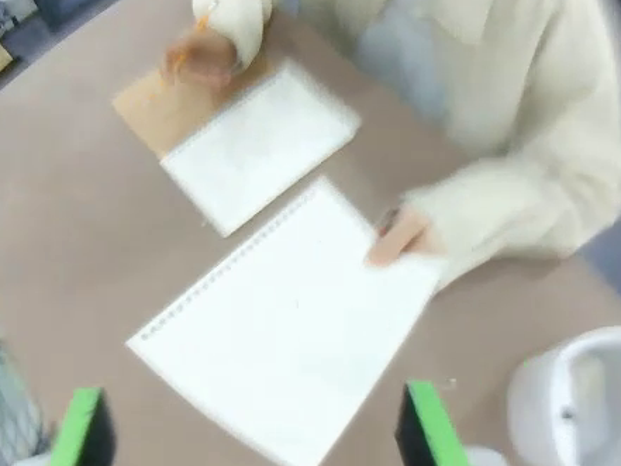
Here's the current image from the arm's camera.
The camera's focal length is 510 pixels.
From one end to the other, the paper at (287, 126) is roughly 21.4 cm.
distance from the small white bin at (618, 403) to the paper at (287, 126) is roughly 48.7 cm
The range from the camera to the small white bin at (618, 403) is 42.8 cm.
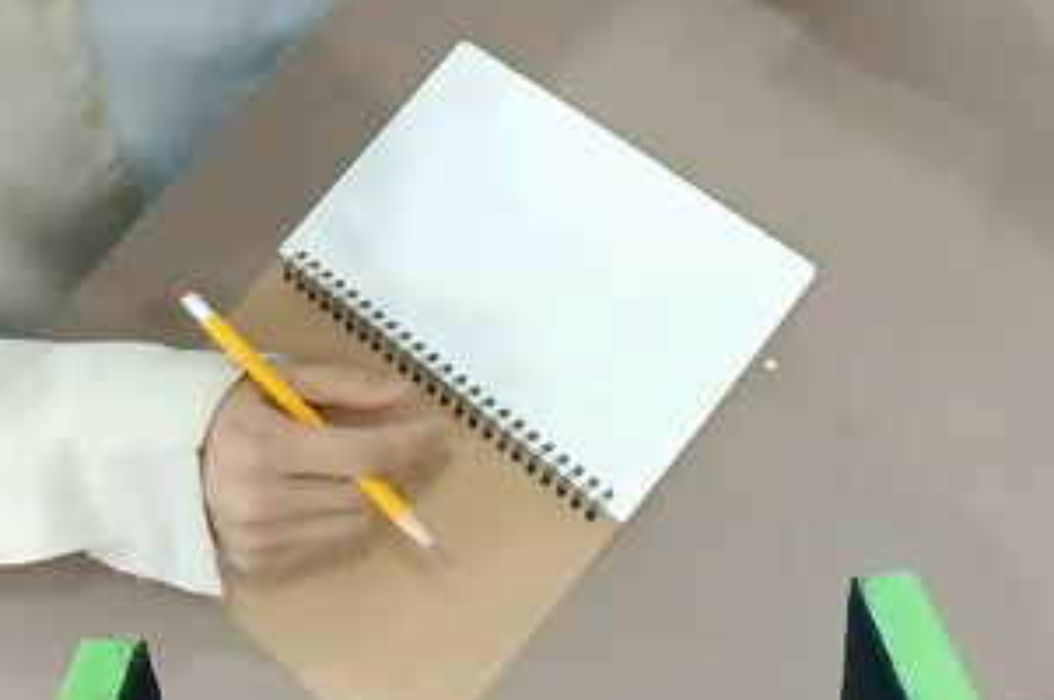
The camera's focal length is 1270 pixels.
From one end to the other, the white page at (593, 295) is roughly 20.4 cm.
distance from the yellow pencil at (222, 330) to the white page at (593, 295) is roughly 16.4 cm
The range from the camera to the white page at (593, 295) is 55.8 cm.
